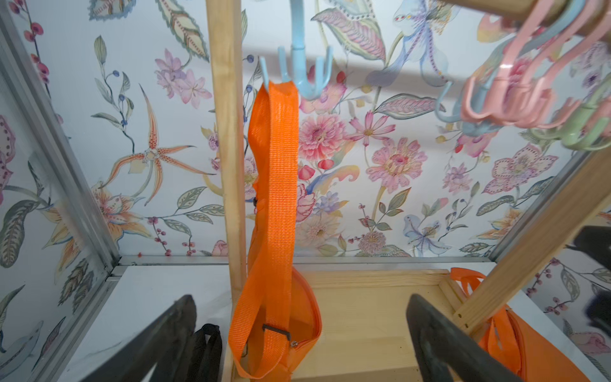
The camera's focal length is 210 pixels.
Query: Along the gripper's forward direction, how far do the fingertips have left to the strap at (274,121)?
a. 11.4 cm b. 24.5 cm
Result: a
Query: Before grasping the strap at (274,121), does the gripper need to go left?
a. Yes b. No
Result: a
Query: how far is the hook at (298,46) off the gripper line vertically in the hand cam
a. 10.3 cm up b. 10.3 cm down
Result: a
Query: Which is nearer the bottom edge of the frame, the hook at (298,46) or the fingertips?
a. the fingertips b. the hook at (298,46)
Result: a
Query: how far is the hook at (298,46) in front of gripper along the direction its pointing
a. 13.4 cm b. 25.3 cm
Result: a
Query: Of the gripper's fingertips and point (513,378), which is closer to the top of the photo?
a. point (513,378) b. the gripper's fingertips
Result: b
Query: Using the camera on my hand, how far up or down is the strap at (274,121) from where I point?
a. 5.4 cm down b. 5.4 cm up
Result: b
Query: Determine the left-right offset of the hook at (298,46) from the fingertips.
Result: 0.3 cm to the left.
